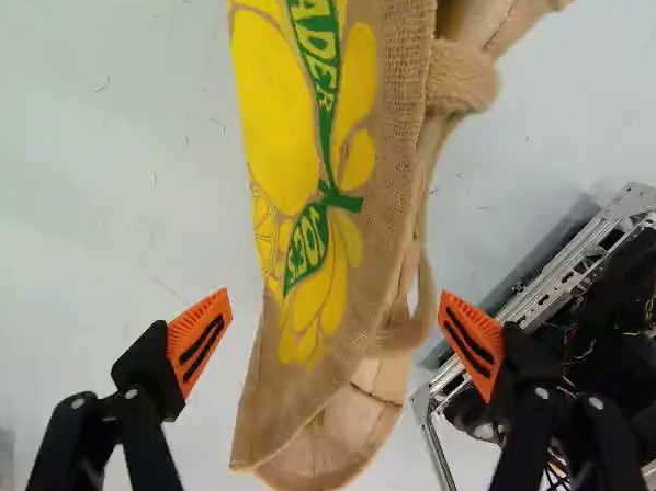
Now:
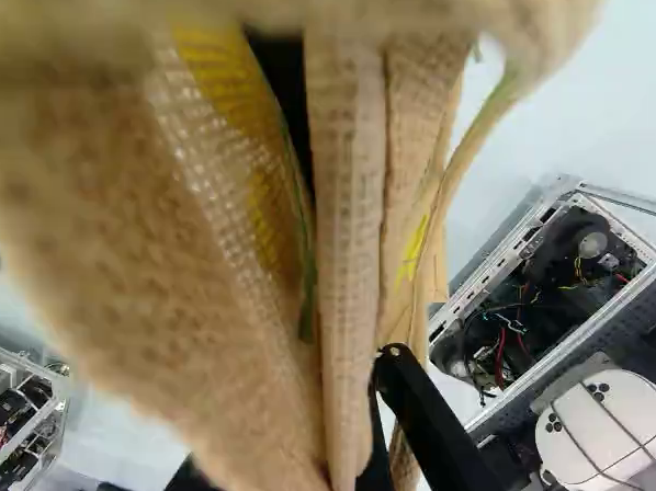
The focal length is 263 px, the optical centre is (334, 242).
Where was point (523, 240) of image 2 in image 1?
[576, 271]
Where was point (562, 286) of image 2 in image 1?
[626, 332]
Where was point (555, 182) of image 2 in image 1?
[623, 194]
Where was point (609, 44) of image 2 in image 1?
out of view
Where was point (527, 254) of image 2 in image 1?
[579, 290]
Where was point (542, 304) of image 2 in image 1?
[599, 359]
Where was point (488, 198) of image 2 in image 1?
[525, 213]
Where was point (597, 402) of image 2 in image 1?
out of view
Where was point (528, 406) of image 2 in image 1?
out of view
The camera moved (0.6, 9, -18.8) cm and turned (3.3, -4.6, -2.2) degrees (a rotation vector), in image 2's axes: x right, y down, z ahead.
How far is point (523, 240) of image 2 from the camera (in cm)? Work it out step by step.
Same point in image 1: (576, 271)
Lens distortion: small
Corrected for the turn = (576, 271) rotated by (-3.3, 4.6, 2.2) degrees = (619, 300)
Disparity in x = 619 - 523 = 96 px
Pixels from centre = 619 - 334 = 285 px
Depth = (focal length × move right - pixels from centre × move ahead) / disparity = (263 × 0.6 - 285 × (-18.8)) / 96 = (157.8 - (-5358)) / 96 = 5515.8 / 96 = 57.5 cm
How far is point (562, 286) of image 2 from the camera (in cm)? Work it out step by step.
Same point in image 1: (626, 332)
Lens distortion: too large to triangulate
Depth ≈ 53.7 cm
